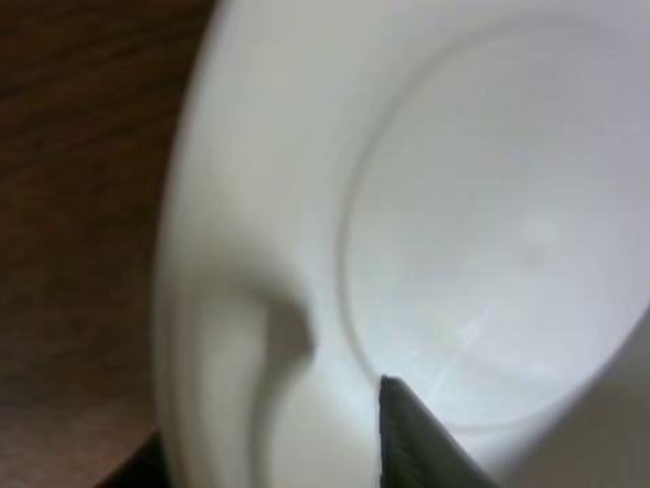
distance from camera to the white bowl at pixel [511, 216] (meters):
0.12
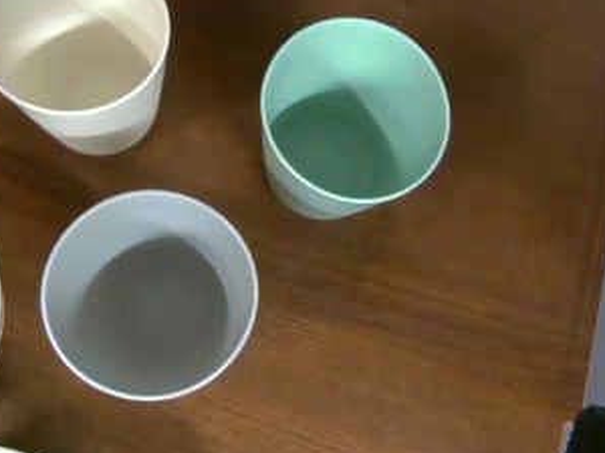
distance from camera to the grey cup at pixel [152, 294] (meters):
0.32
